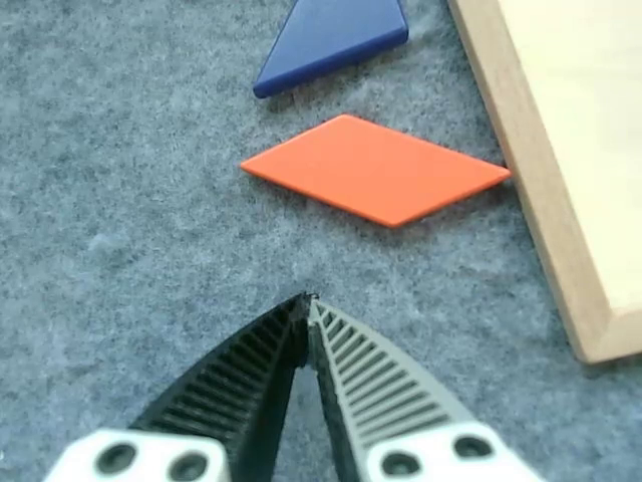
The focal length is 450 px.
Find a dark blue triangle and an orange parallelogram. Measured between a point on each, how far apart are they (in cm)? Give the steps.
Dark blue triangle: at (326, 35), depth ≈ 12.8 cm
Orange parallelogram: at (359, 166), depth ≈ 12.4 cm
Offset across the image ≈ 3.8 cm
Depth offset = 12.8 - 12.4 = 0.4 cm
Distance = √(offset across the image² + depth offset²) = √(3.8² + 0.4²) = 3.8 cm
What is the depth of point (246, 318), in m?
0.137
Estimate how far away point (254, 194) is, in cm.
13.8
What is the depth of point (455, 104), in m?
0.130
